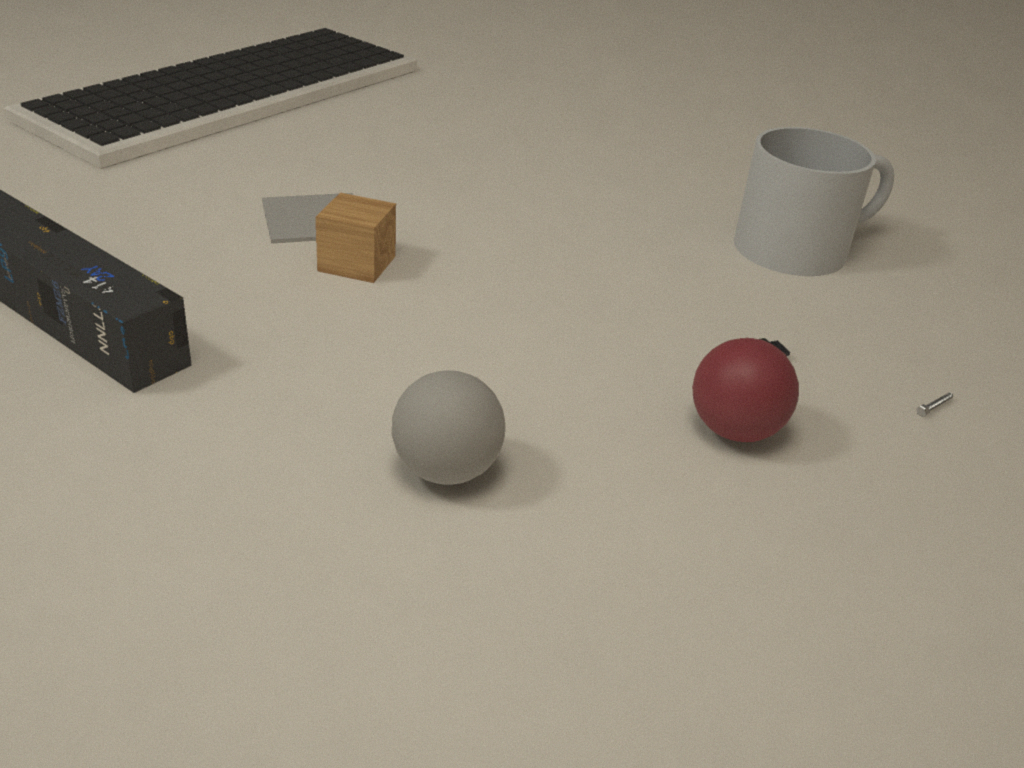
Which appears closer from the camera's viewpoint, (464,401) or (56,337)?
(464,401)

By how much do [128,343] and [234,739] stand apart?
9.42 inches

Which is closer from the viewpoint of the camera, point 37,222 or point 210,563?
point 210,563

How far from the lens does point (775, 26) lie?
126.5cm

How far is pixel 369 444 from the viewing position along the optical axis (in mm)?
540

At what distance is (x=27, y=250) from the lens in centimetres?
58.5

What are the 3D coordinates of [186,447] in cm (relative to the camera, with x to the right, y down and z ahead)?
(-16.7, 3.3, 52.6)

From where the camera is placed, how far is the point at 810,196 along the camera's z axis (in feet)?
2.29

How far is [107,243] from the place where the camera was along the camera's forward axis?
693 mm

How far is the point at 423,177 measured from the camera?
82.0 centimetres

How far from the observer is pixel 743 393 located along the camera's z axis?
0.53 m

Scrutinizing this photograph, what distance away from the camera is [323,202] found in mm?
762

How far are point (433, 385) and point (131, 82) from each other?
1.852 feet

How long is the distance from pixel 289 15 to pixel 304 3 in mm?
52

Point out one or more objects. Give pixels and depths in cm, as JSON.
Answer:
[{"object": "bolt", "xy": [933, 404], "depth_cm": 60.3}, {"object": "ball", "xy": [448, 427], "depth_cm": 48.2}]

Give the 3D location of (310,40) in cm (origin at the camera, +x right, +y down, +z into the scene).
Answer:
(-20.2, -34.5, 102.7)

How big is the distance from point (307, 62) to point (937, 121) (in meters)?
0.62
